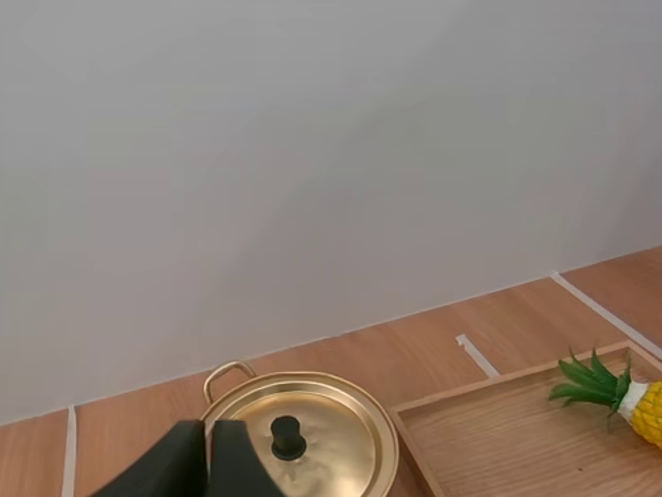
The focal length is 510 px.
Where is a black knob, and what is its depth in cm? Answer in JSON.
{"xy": [286, 435], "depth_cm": 38.4}
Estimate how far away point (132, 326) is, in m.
0.546
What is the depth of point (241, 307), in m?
0.564
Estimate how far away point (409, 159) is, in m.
0.506
